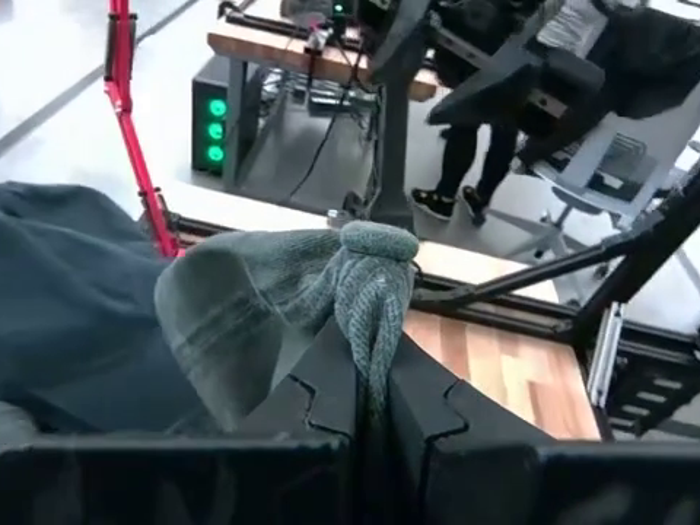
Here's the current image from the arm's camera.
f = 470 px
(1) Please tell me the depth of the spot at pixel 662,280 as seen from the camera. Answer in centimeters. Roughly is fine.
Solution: ~253cm.
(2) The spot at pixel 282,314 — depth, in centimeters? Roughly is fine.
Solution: ~13cm.
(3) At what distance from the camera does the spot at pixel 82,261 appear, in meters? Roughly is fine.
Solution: ~0.31m.
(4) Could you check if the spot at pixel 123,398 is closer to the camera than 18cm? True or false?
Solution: False.
